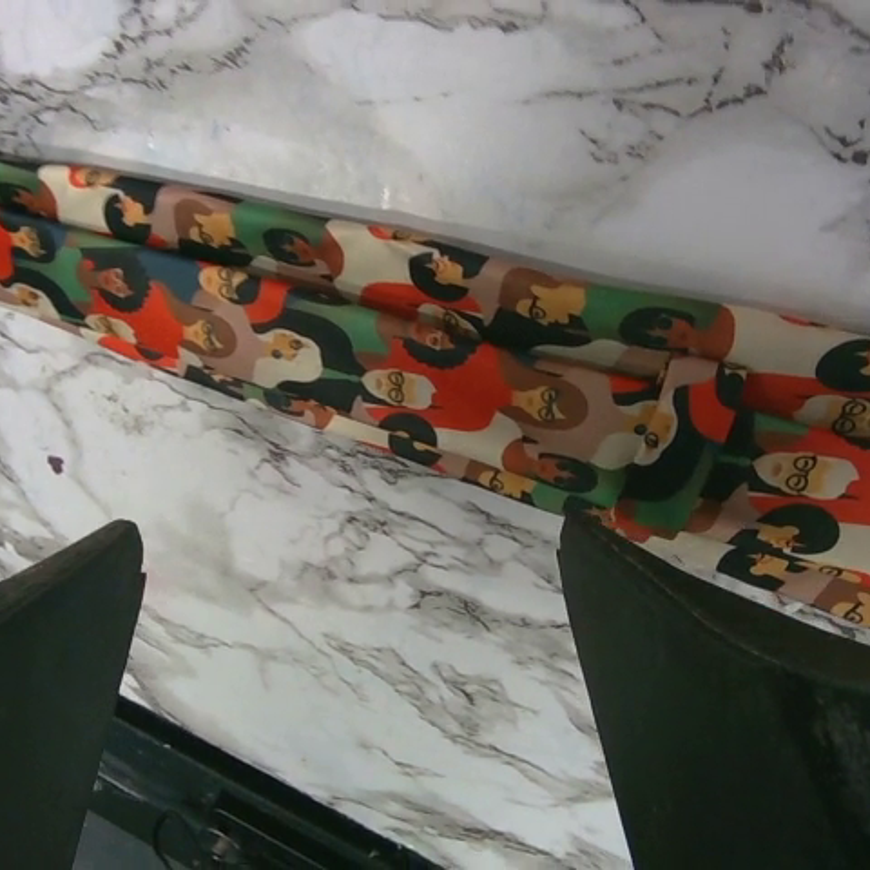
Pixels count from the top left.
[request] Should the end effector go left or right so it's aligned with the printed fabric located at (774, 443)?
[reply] For the printed fabric, it's right.
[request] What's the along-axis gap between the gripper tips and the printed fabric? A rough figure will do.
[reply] About 1cm, forward only.
